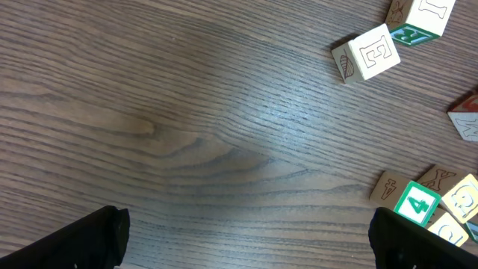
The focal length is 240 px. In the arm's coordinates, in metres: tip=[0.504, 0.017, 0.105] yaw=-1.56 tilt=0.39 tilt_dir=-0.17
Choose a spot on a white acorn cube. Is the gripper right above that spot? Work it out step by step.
White acorn cube: at (366, 56)
Spot straight below the gripper: (228, 166)
Error right in the image ~ 0.097 m
Error up in the image ~ 0.085 m
Image right, in the arm's axes = (cos(yaw), sin(yaw)) = (cos(-1.56), sin(-1.56)) = (0.011, -1.000)
Image up, in the arm's axes = (-sin(yaw), cos(yaw)) = (1.000, 0.011)
Move = error right * image right + error up * image up = 0.097 * (0.011, -1.000) + 0.085 * (1.000, 0.011) = (0.086, -0.096) m
Goal = tip + move = (0.504, 0.017) + (0.086, -0.096) = (0.590, -0.079) m
Length of the move = sqrt(0.086**2 + (-0.096)**2) = 0.129 m
Lined up (within 0.02 m)? 0.129 >= 0.02, so no
